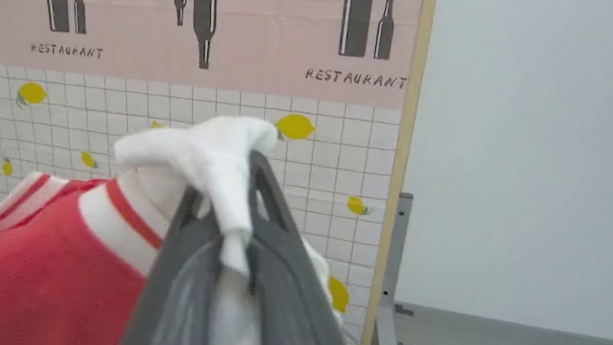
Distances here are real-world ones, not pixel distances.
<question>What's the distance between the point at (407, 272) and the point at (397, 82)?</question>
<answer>52.5 centimetres.</answer>
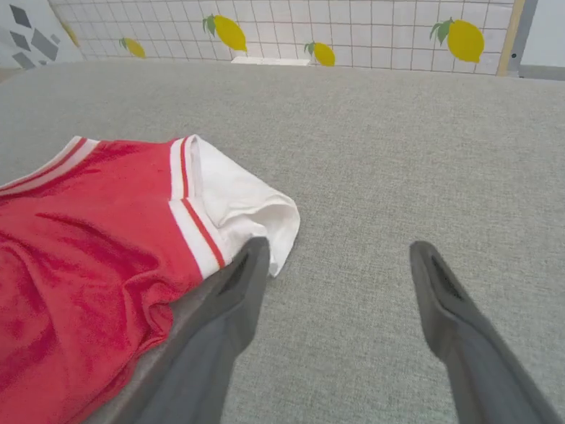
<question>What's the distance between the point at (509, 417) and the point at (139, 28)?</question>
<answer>121.7 centimetres.</answer>
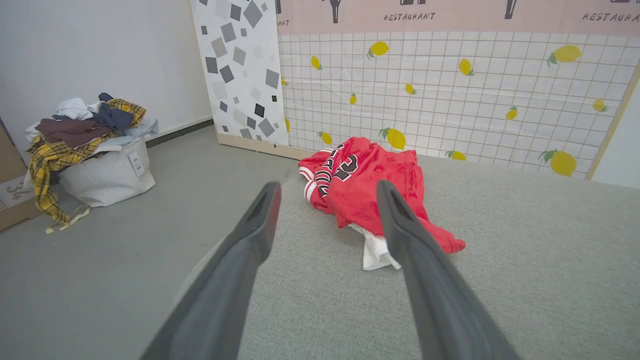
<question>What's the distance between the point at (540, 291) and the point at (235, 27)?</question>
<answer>137.8 centimetres.</answer>
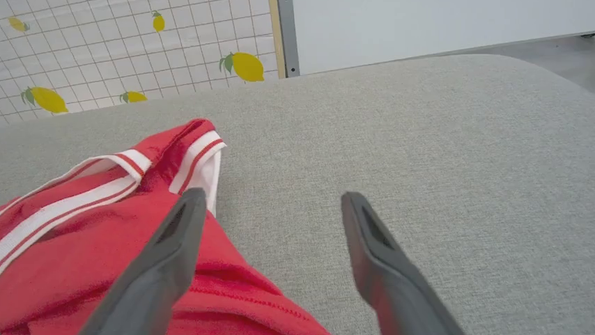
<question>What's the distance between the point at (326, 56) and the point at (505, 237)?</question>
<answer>99.2 centimetres.</answer>
